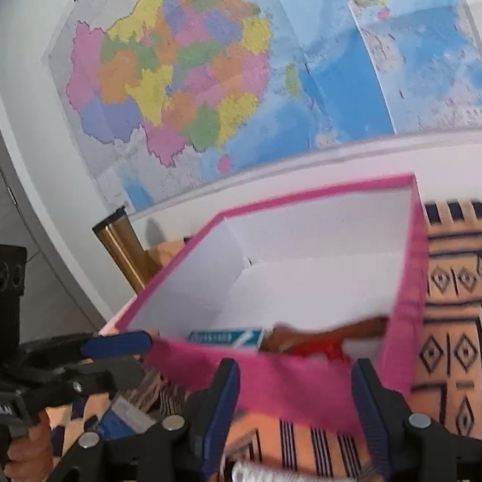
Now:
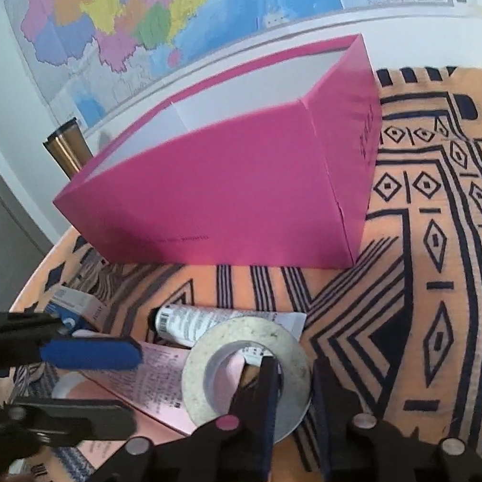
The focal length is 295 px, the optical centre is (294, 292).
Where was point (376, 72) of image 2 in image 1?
[425, 207]
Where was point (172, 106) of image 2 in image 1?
[225, 222]
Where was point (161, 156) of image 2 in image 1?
[242, 361]
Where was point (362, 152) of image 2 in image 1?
[413, 336]
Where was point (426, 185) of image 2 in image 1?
[465, 352]
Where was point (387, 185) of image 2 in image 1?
[431, 351]
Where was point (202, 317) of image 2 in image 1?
[274, 481]
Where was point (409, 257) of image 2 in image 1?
hidden
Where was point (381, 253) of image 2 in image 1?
hidden
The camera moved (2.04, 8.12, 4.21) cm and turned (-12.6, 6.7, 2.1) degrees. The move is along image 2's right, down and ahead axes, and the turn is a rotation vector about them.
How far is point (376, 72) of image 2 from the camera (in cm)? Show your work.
In image 1: (425, 207)
Lens distortion: too large to triangulate
Depth by eye ≈ 26.4 cm
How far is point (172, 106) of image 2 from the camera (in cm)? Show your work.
In image 1: (225, 222)
Lens distortion: too large to triangulate
Depth by eye ≈ 34.7 cm
